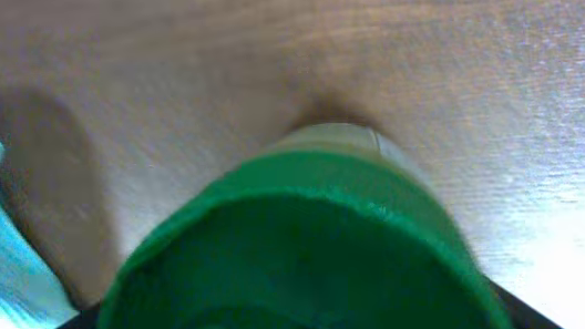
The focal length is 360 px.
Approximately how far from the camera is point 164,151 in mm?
145

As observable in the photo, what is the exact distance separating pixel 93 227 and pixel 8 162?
0.047m

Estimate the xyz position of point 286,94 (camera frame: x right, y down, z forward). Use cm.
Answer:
(-0.2, -2.5, 13.1)

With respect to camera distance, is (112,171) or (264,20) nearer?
(264,20)

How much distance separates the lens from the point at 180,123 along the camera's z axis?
14.1 centimetres

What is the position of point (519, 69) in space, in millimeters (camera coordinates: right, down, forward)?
(75, -31, 114)

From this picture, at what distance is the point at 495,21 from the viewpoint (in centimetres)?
11.2

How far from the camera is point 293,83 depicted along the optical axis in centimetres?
12.9

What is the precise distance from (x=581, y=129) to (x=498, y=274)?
58mm

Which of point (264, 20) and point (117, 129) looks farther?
point (117, 129)

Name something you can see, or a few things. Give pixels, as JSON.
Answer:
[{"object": "bottle", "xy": [303, 255]}]

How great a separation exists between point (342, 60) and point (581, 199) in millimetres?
95

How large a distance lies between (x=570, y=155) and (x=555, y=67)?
30 mm

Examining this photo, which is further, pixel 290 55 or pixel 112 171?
pixel 112 171

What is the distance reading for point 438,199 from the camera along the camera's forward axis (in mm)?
127

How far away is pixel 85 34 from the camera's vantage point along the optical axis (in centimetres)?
14.1

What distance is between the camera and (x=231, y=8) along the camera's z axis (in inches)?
5.04

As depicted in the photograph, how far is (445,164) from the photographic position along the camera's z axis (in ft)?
0.409
